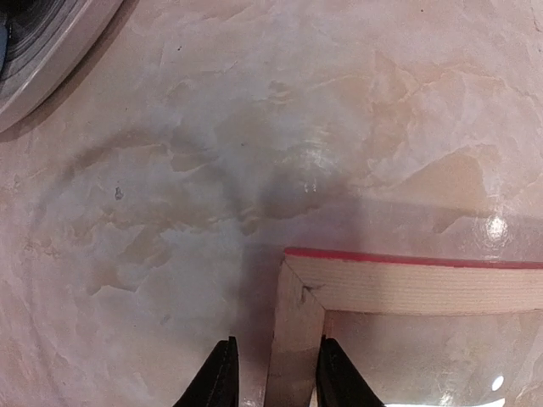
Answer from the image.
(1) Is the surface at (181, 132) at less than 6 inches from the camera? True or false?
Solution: true
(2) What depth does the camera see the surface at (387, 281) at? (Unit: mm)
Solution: around 84 millimetres
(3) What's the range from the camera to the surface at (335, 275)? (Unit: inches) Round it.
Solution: around 3 inches
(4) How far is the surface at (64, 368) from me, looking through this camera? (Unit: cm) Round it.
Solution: around 12 centimetres
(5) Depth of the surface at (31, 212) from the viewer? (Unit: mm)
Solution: around 123 millimetres
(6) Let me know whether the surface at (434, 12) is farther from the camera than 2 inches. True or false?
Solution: true
